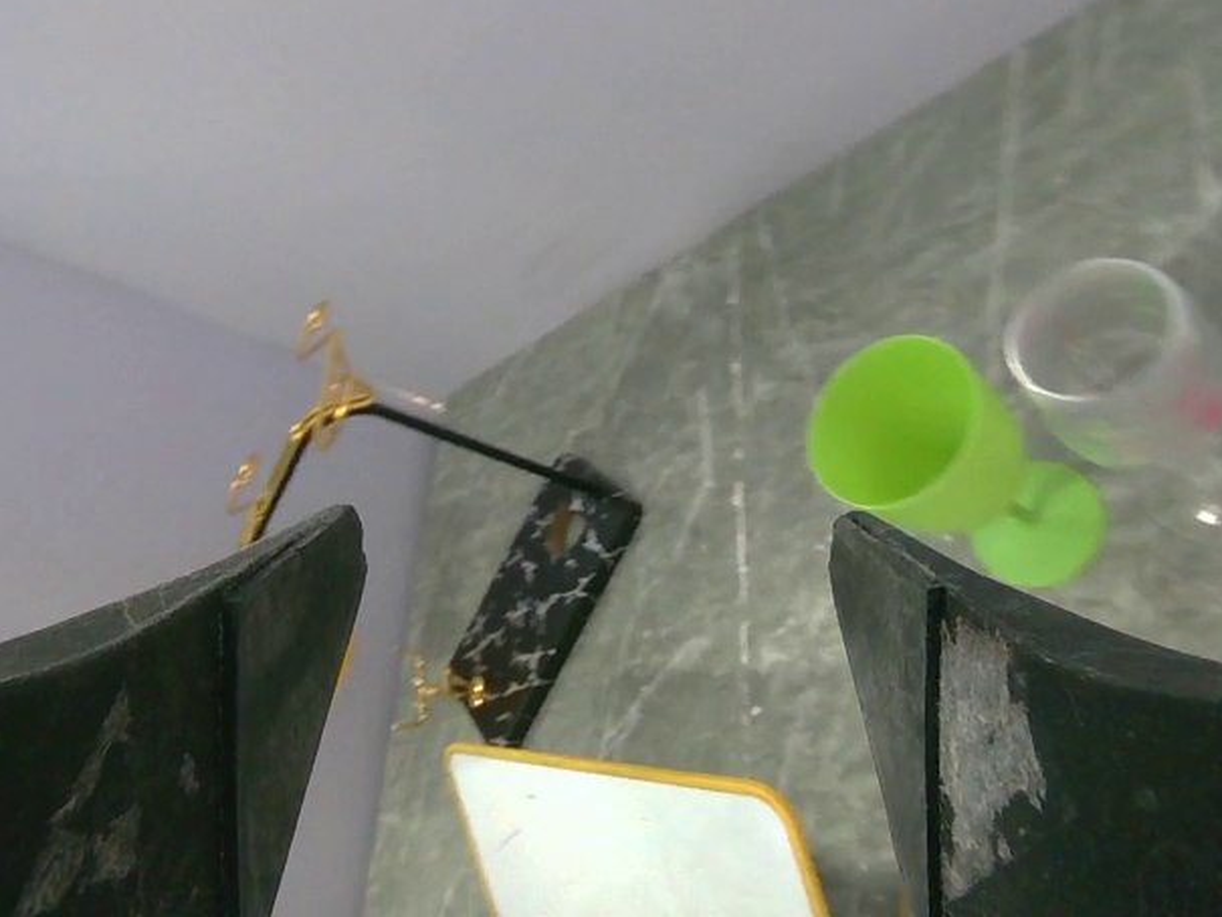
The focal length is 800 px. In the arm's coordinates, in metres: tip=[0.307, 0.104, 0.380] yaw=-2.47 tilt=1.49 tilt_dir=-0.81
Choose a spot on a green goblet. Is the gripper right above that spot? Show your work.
Green goblet: at (915, 443)
Going straight down, the gripper lands at: (1207, 761)
Error right in the picture ≈ -0.053 m
Error up in the picture ≈ 0.148 m
Picture right, in the arm's axes = (cos(yaw), sin(yaw)) = (cos(-2.47), sin(-2.47)) = (-0.783, -0.622)
Picture up, in the arm's axes = (-sin(yaw), cos(yaw)) = (0.622, -0.783)
Move = error right × picture right + error up × picture up = -0.053 × (-0.783, -0.622) + 0.148 × (0.622, -0.783) = (0.134, -0.083) m
New position = tip + move = (0.307, 0.104) + (0.134, -0.083) = (0.441, 0.021) m
Length of the move = √(0.134² + (-0.083)²) = 0.158 m
Lined up (within 0.02 m)? 0.158 ≥ 0.02, so no
